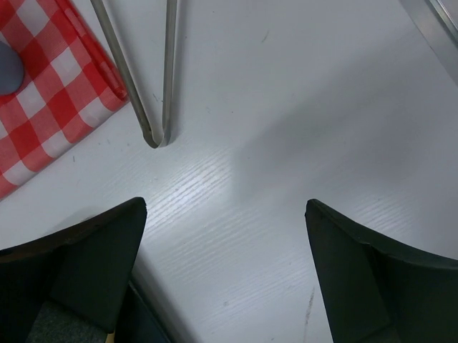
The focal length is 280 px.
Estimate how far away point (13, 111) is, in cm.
30.3
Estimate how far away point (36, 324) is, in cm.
7.2
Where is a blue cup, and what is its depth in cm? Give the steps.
Position in the image: (11, 67)
Endpoints: (12, 49), (12, 92)
Size in the image = 92 − 49 = 43 px
Actual size ≈ 4.3 cm
Distance = focal length × actual size / size in the image = 280 × 4.3 / 43 = 28.0 cm
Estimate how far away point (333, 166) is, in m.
0.268
